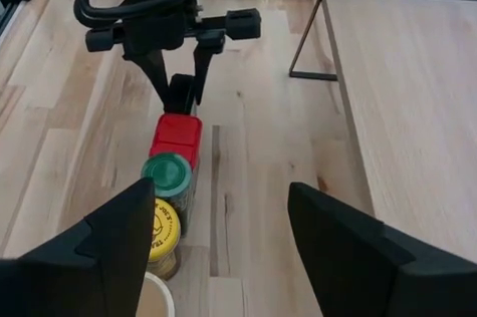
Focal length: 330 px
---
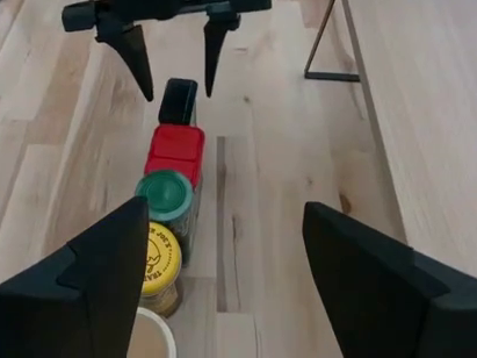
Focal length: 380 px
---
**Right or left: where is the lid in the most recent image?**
left

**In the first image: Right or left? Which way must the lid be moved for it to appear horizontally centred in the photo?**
right

